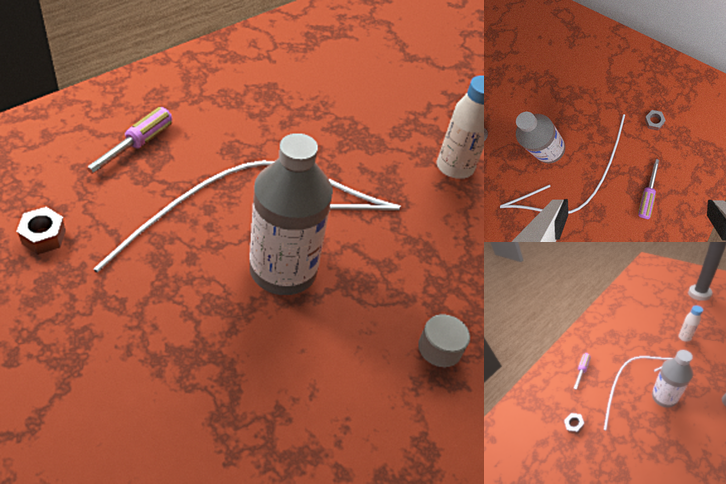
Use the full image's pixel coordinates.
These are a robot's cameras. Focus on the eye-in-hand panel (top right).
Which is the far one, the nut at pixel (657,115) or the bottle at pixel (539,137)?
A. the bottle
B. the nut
B
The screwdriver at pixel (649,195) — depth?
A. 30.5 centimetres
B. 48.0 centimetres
B
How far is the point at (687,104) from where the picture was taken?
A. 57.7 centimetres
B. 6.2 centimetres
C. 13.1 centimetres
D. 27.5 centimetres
A
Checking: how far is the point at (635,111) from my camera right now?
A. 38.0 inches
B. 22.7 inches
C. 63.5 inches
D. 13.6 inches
B
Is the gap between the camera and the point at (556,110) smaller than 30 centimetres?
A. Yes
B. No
B
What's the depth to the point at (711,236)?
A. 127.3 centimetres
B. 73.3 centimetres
A
